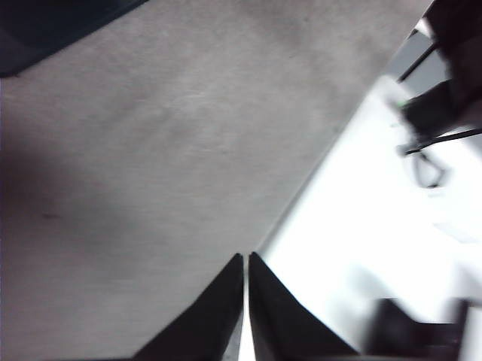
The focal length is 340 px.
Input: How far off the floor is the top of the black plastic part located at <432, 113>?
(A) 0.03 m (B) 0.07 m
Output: B
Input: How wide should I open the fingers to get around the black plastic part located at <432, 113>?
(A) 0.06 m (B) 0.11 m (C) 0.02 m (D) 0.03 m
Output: A
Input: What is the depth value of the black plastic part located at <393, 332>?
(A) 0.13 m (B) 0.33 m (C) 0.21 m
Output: B
